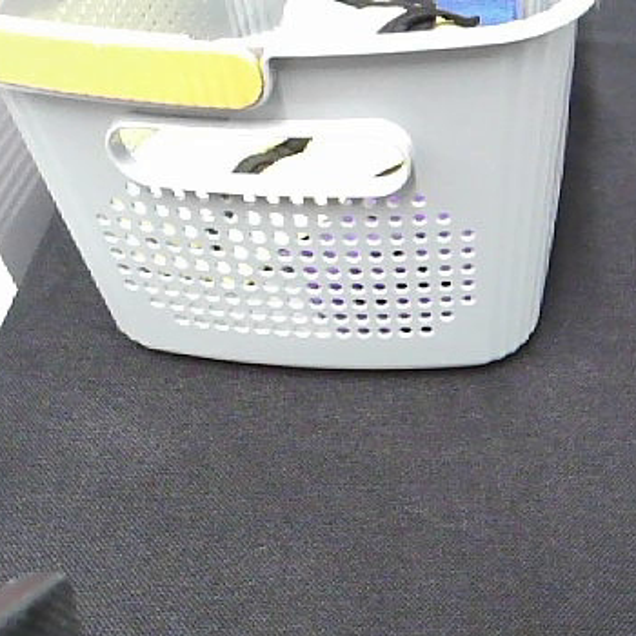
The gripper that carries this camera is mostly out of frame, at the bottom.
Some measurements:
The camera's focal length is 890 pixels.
**Question:** Give the along-axis distance from the fingertip plane to the grey basket at pixel (x=315, y=275). Report lengths in millimetres.
**Answer:** 291 mm

**Question:** left or right of the gripper, the grey basket at pixel (x=315, y=275)?
**Answer:** Left

